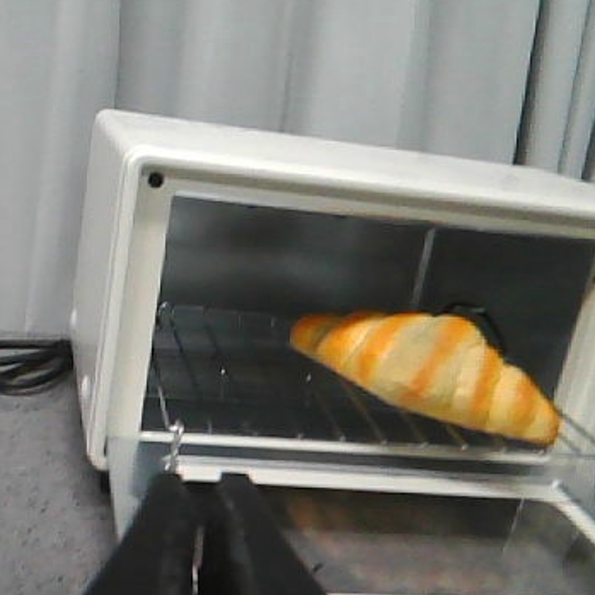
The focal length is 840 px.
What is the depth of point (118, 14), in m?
0.671
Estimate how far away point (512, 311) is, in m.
0.580
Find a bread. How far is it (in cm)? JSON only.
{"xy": [432, 363], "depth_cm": 46.7}
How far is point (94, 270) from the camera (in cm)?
49.7
